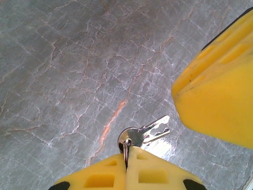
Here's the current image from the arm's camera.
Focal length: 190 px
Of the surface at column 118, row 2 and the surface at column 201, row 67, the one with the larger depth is the surface at column 118, row 2.
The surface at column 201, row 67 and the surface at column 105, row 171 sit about 6.2 cm from each other.
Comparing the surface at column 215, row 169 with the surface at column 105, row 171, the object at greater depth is the surface at column 215, row 169.
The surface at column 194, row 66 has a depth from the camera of 9.2 cm.
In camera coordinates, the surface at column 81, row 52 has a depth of 20.3 cm.
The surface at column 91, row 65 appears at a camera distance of 20.5 cm.
